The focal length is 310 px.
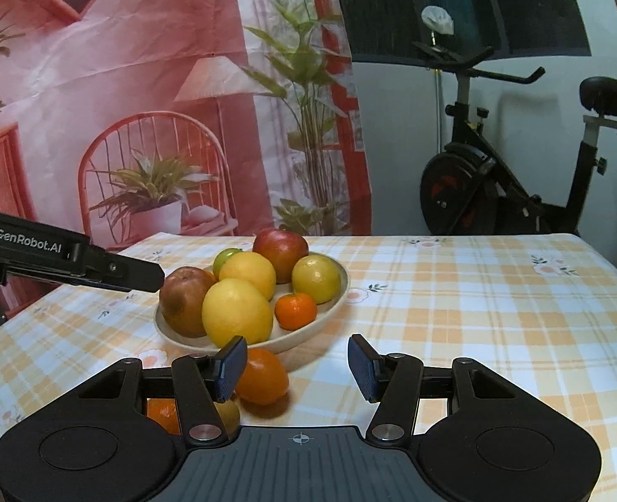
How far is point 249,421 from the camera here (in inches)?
6.88

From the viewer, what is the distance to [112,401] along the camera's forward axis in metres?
0.057

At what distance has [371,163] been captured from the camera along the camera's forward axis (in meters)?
1.483

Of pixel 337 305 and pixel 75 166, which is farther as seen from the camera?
pixel 75 166

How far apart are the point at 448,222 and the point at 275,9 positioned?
110.8cm

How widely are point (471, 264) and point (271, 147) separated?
2.273 ft

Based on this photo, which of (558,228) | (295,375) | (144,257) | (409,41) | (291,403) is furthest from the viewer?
(409,41)

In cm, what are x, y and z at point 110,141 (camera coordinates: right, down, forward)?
(-48.3, -27.7, 61.9)

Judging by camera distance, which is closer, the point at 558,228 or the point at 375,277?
the point at 375,277

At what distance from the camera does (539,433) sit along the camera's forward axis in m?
0.043

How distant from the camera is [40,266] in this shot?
9.8 cm

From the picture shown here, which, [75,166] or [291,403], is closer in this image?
[291,403]

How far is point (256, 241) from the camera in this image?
343 mm

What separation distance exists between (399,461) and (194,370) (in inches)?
2.63

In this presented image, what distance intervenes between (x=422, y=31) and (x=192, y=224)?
5.493 feet

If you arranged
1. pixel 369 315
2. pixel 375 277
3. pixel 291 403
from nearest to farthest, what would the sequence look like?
1. pixel 291 403
2. pixel 369 315
3. pixel 375 277

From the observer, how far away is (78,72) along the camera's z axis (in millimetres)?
516

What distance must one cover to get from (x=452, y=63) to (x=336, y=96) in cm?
43.7

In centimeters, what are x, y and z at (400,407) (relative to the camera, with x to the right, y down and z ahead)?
(2.2, 3.6, 6.4)

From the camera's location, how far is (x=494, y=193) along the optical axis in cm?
104.8

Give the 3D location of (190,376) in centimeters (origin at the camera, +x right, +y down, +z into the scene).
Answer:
(-3.5, 3.7, 8.2)

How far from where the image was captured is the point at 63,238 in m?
0.107

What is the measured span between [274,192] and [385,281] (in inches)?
25.41
